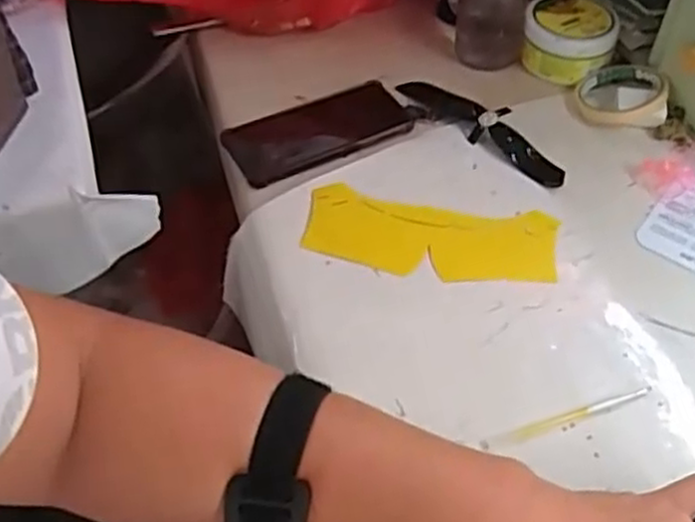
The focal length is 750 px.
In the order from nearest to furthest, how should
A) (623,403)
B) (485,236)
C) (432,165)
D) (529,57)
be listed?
1. (623,403)
2. (485,236)
3. (432,165)
4. (529,57)

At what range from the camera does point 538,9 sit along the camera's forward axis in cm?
84.7

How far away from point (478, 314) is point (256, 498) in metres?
0.29

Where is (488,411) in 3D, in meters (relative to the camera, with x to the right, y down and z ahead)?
(0.100, 0.105, 0.522)

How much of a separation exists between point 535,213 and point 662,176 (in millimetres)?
138

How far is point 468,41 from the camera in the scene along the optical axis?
89.6cm

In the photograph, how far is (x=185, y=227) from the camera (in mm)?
1061

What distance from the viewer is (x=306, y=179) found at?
736mm

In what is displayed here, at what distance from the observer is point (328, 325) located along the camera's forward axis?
1.977ft

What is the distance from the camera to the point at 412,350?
0.57m

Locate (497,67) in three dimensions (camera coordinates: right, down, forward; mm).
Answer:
(185, -238, 901)

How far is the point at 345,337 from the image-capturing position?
592 millimetres

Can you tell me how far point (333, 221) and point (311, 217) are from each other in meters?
0.02

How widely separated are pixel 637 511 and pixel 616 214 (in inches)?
14.53

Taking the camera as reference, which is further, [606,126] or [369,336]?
[606,126]

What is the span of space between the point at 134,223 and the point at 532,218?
364 mm

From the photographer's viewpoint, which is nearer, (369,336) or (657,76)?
(369,336)

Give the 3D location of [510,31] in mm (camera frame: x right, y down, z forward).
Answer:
(197, -277, 882)

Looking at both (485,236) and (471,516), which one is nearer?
(471,516)

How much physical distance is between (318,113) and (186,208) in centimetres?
31.2

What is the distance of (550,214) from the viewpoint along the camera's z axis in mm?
654

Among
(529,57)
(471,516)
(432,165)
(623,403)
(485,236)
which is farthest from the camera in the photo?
(529,57)

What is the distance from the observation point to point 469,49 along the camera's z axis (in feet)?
2.96
